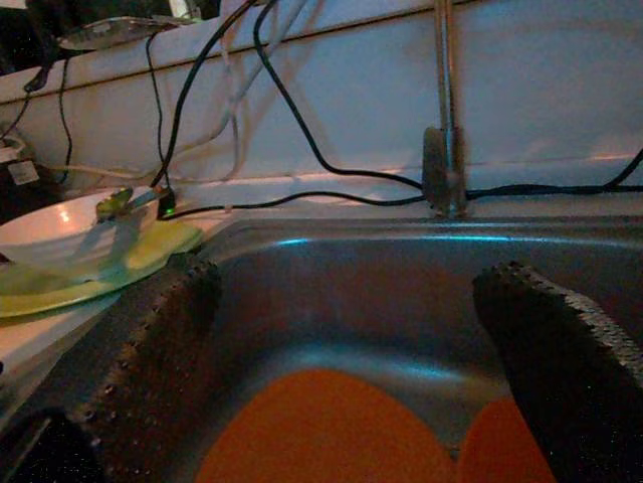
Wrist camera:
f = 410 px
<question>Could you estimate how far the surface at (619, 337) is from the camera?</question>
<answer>About 6.5 cm</answer>
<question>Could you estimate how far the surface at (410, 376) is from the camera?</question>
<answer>About 42.8 cm</answer>
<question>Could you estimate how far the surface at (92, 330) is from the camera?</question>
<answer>About 6.4 cm</answer>
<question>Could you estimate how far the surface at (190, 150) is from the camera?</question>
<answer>About 55.7 cm</answer>
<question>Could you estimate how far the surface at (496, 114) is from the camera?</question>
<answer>About 41.0 cm</answer>
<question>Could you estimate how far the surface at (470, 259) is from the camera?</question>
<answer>About 38.0 cm</answer>
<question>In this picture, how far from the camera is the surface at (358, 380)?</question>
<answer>About 43.5 cm</answer>
